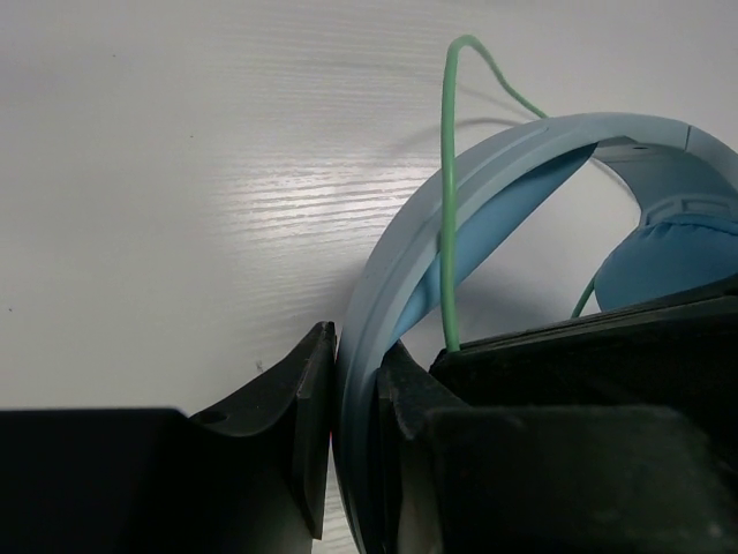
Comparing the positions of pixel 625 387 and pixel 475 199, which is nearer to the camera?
pixel 625 387

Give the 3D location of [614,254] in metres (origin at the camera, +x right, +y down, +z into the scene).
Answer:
(0.094, -0.011, 0.175)

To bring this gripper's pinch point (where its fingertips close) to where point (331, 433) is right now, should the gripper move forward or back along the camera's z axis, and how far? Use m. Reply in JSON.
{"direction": "back", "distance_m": 0.030}

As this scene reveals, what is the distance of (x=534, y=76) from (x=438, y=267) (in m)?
0.223

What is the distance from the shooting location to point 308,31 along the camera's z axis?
237 mm

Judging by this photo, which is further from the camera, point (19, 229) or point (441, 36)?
point (441, 36)

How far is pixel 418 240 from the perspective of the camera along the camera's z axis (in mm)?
108

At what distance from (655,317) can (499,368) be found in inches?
1.29

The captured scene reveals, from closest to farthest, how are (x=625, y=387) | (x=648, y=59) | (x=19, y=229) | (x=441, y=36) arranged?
1. (x=625, y=387)
2. (x=19, y=229)
3. (x=441, y=36)
4. (x=648, y=59)

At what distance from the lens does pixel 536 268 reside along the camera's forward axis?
0.262 m

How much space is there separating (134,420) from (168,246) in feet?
0.616

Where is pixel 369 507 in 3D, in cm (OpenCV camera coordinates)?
(-0.1, 5.6, 11.3)

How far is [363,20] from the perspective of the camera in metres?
0.247

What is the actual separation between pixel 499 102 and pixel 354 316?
20.8cm

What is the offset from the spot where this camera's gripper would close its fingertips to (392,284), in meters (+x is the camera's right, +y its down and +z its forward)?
(0.011, -0.016, -0.043)

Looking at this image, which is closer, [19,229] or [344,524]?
[19,229]

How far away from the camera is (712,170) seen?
0.137 metres

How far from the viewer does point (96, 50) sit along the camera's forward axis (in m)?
0.204

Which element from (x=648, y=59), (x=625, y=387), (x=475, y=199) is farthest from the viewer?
(x=648, y=59)

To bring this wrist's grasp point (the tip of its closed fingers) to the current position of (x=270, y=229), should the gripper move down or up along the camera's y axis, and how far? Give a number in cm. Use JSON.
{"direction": "up", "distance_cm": 4.3}

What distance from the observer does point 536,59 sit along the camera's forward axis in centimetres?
28.1

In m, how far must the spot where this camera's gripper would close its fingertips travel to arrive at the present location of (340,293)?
0.077

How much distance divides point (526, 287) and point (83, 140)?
0.234m

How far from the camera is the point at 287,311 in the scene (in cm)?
21.7

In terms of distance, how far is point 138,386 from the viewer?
19.3 centimetres

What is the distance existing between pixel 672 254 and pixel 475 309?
10.8 cm

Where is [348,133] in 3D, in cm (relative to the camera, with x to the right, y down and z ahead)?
(-1.2, -7.9, 23.7)
